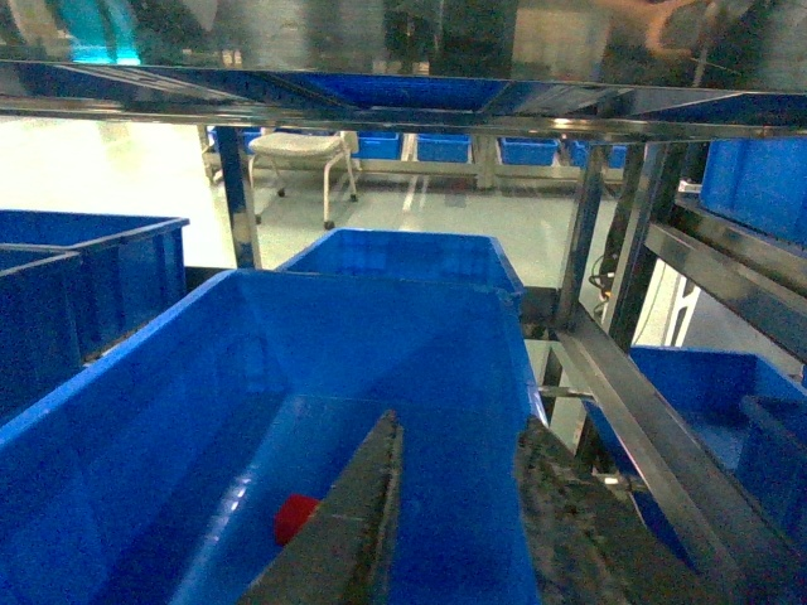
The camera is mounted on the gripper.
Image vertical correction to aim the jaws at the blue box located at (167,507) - down
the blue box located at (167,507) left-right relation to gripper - left
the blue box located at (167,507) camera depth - 45.6 cm
